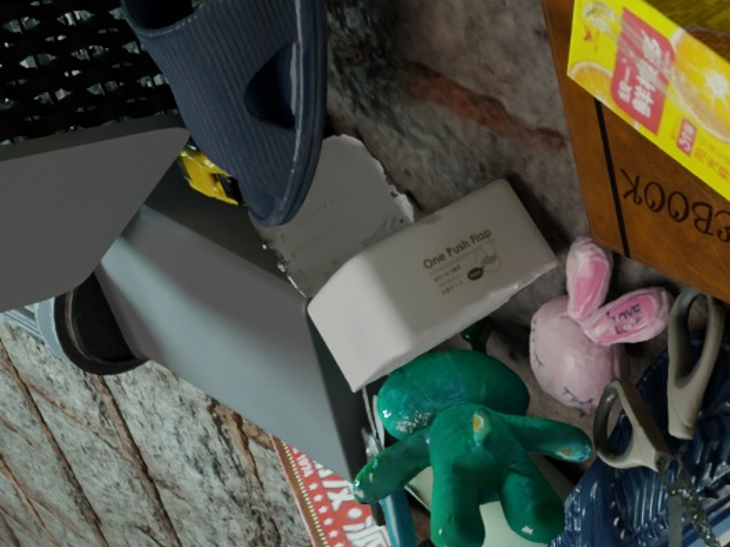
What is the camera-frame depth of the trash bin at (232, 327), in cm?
82.8
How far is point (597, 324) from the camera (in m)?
0.63
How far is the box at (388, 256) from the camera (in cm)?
66.6
